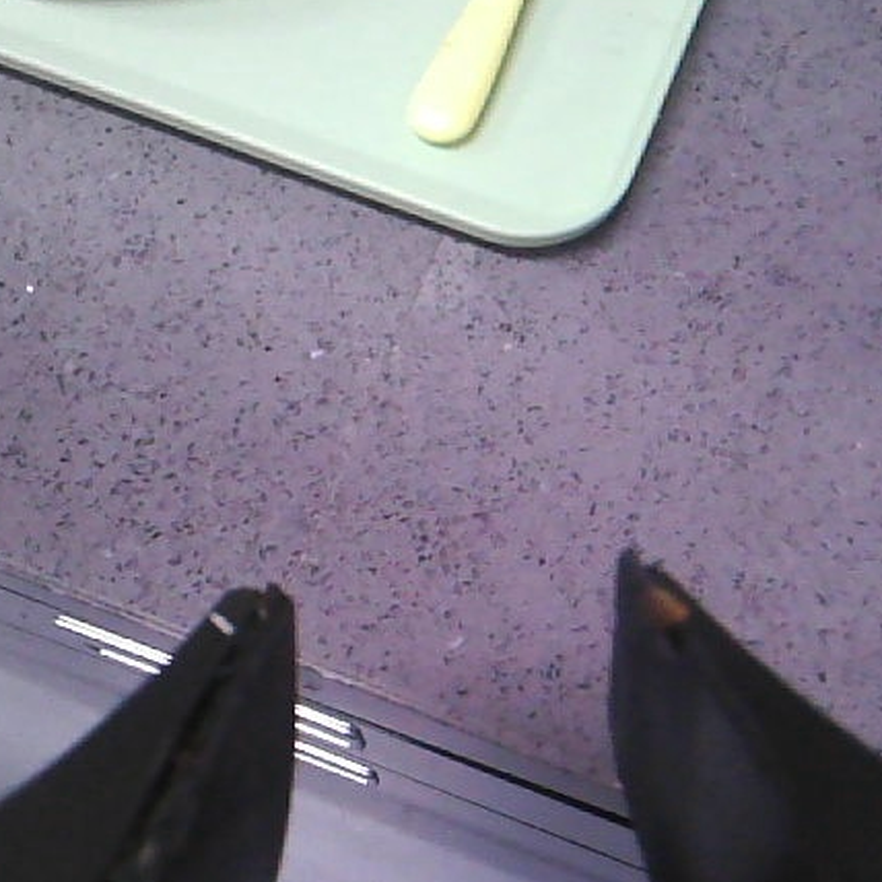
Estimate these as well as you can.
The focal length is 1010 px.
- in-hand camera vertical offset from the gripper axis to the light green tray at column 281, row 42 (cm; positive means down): -5.6
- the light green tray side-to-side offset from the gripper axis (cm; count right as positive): -5.4
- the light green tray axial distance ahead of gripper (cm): 26.2
